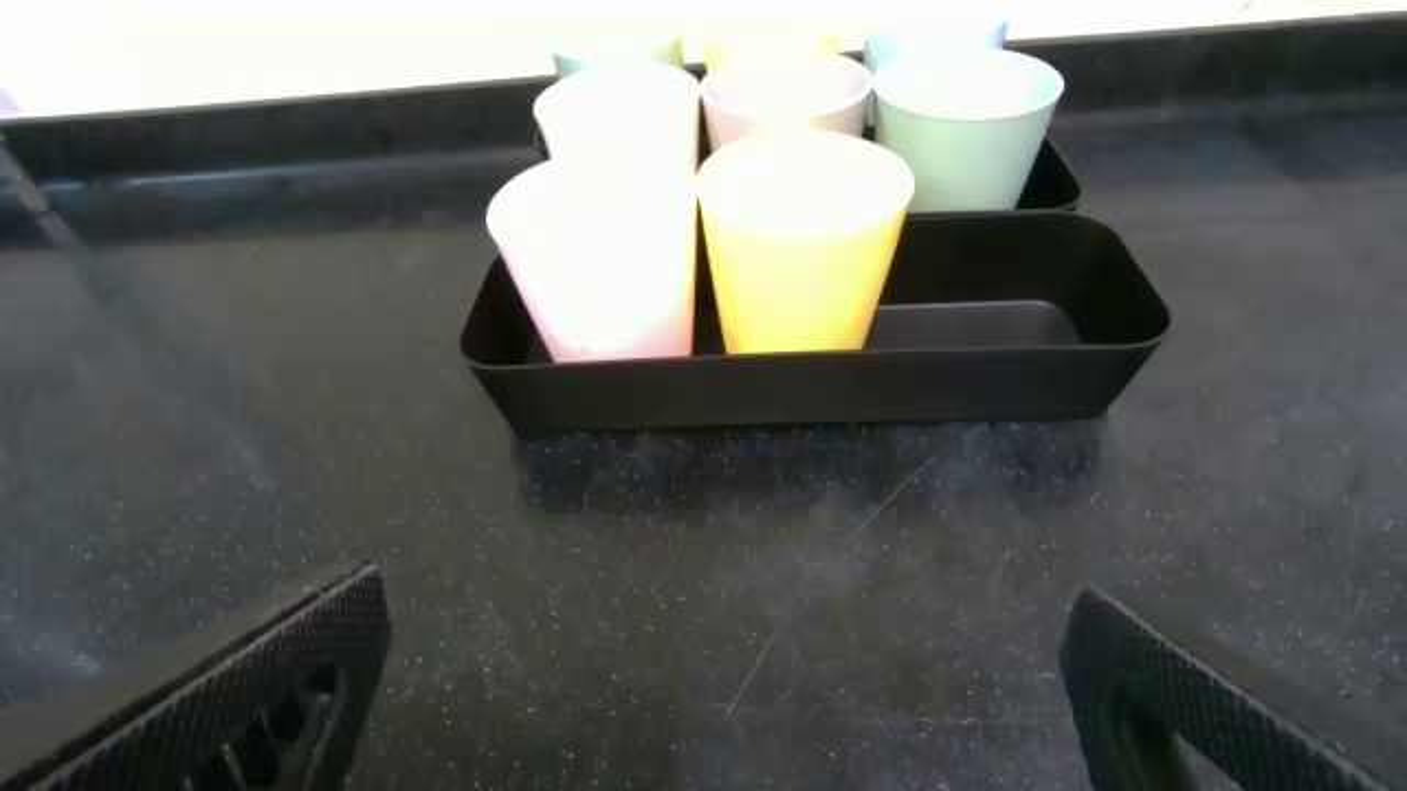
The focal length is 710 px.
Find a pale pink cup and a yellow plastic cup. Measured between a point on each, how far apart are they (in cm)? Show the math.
Pale pink cup: at (559, 229), depth ≈ 26.1 cm
Yellow plastic cup: at (803, 190), depth ≈ 27.3 cm
Offset across the image ≈ 9.3 cm
Depth offset = 27.3 − 26.1 = 1.2 cm
Total distance = √(offset across the image² + depth offset²) = √(9.3² + 1.2²) = 9.4 cm
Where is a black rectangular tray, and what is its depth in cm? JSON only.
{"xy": [1018, 328], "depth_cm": 31.5}
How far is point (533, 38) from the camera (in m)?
0.48
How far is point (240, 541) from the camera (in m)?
0.27
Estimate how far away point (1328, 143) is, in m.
0.41
